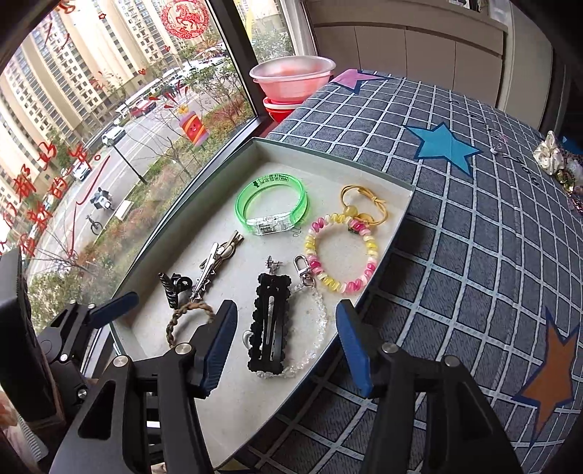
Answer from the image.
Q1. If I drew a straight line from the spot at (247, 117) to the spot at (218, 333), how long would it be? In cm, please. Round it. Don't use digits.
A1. One hundred twenty-nine centimetres

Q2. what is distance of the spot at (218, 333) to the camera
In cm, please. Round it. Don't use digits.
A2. Nine centimetres

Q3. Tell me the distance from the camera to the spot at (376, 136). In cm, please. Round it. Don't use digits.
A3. Twenty-seven centimetres

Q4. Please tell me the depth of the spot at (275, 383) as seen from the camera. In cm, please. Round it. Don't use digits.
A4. Fifteen centimetres

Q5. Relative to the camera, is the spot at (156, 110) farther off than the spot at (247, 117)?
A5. No

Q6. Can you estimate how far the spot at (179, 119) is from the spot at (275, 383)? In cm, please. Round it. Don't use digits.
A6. Ninety-nine centimetres

